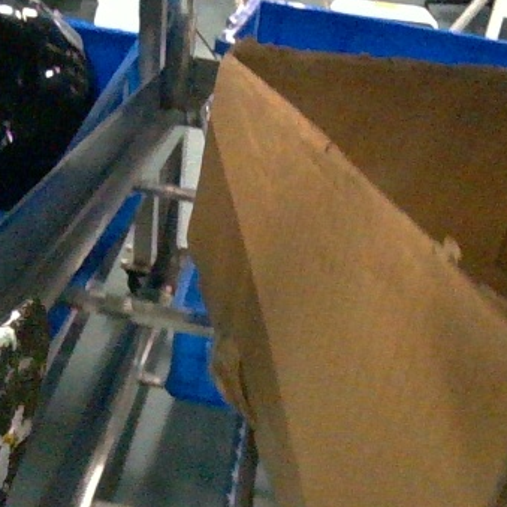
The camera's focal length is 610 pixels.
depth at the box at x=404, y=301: 0.209 m
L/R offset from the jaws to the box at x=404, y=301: 0.044 m to the right
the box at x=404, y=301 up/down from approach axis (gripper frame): 0.073 m down
